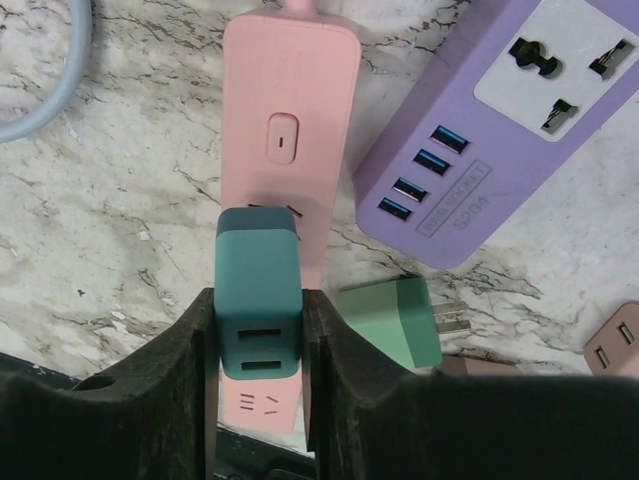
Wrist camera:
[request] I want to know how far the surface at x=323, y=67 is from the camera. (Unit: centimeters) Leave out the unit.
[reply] 13.9
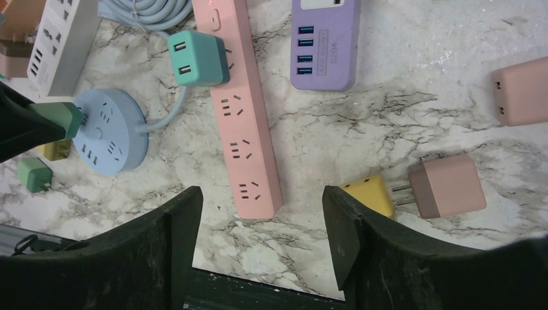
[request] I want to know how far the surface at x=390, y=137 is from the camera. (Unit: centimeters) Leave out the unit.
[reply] 24.1
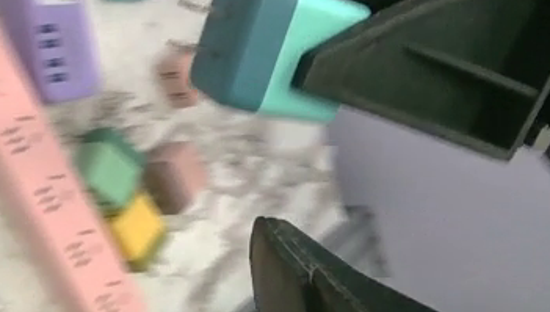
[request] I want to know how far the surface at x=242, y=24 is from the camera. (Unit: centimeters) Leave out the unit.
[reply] 20.3
